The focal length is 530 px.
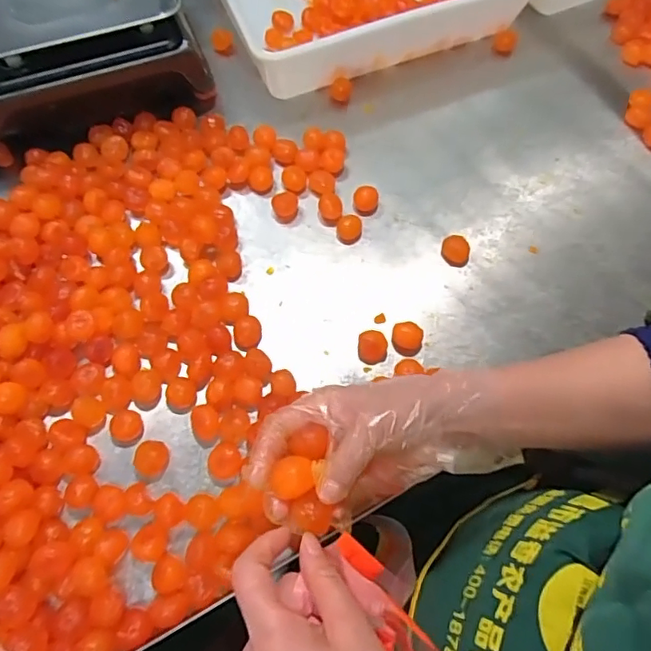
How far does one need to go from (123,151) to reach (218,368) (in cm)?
29.6

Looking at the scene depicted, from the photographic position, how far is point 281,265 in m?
0.58

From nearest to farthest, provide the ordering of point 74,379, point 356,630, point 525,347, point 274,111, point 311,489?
point 356,630 → point 311,489 → point 74,379 → point 525,347 → point 274,111

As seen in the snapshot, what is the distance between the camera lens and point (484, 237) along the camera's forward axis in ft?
2.00

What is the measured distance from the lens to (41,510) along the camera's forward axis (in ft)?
1.50

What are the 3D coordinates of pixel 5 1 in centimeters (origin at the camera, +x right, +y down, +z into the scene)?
(-34.3, -34.7, 52.4)

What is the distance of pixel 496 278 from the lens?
0.59 metres

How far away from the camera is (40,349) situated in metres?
0.51

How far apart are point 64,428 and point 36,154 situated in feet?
1.05

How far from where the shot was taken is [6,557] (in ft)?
1.39

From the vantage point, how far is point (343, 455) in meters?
0.37

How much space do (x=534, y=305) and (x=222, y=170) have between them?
38.0 cm

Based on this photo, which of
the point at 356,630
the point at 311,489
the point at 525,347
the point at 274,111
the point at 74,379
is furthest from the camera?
the point at 274,111

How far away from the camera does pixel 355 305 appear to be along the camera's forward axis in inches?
22.47

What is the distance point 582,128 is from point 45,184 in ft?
2.16

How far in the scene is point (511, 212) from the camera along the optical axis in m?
0.62

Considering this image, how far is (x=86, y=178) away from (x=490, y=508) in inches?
20.68

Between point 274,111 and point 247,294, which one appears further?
point 274,111

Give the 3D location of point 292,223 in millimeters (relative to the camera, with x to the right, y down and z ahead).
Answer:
(-38, -119, 603)

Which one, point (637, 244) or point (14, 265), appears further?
point (637, 244)

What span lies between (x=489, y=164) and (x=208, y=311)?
389 millimetres

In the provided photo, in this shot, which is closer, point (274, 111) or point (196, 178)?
point (196, 178)

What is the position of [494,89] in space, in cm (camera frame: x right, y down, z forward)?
(22.3, -31.3, 68.9)
